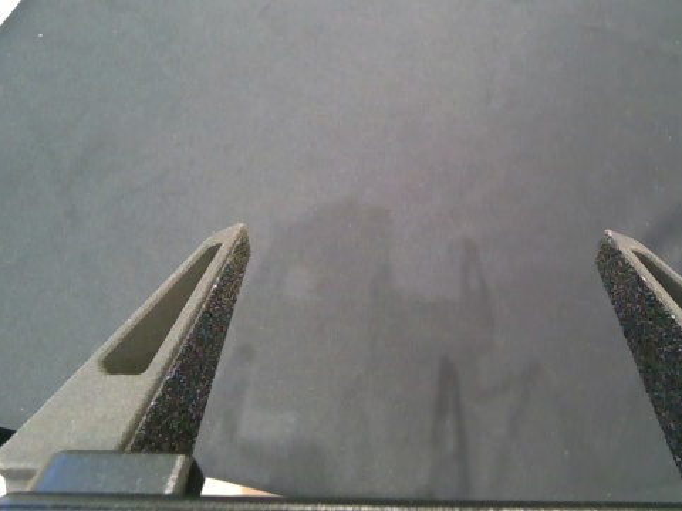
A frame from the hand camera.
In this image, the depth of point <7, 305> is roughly 9 in.
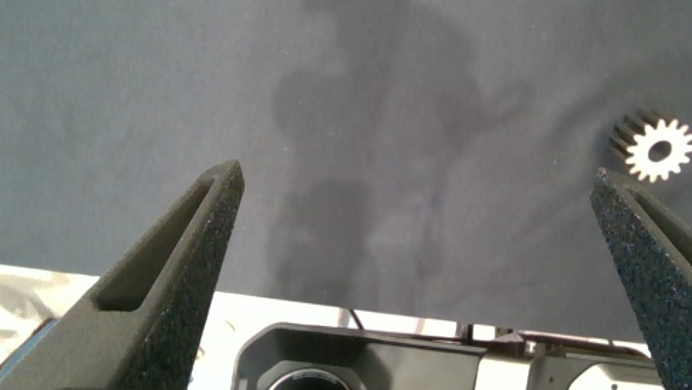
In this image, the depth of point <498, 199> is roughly 13 in.
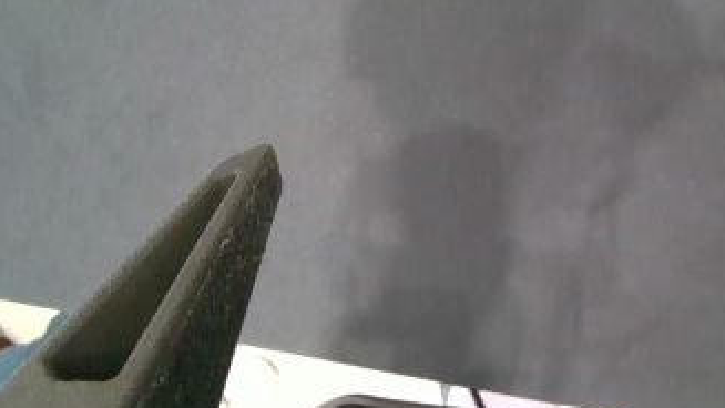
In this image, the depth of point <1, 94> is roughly 13 in.
